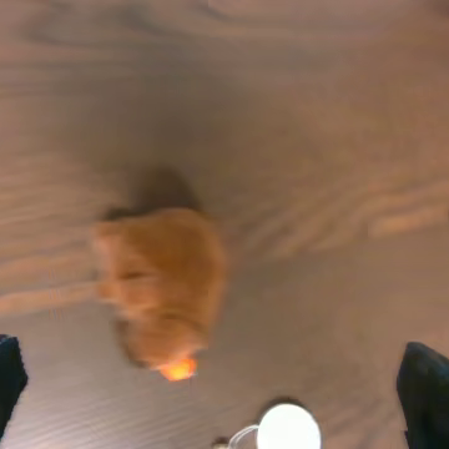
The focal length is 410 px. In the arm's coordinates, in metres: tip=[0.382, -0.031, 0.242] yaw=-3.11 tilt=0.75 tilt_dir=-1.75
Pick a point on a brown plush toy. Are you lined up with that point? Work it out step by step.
Brown plush toy: pixel (160, 247)
Going straight down, the gripper lands at: (151, 357)
Error right in the picture ≈ 0.001 m
Error up in the picture ≈ 0.071 m
Picture right, in the arm's axes = (cos(yaw), sin(yaw)) = (cos(-3.11), sin(-3.11)) = (-1.000, -0.032)
Picture up, in the arm's axes = (-sin(yaw), cos(yaw)) = (0.032, -1.000)
Move = error right * picture right + error up * picture up = 0.001 * (-1.000, -0.032) + 0.071 * (0.032, -1.000) = (0.001, -0.071) m
Goal = tip + move = (0.382, -0.031) + (0.001, -0.071) = (0.383, -0.102) m
Distance to move = sqrt(0.001^2 + (-0.071)^2) = 0.071 m
Lined up (within 0.02 m)? 0.071 >= 0.02, so no
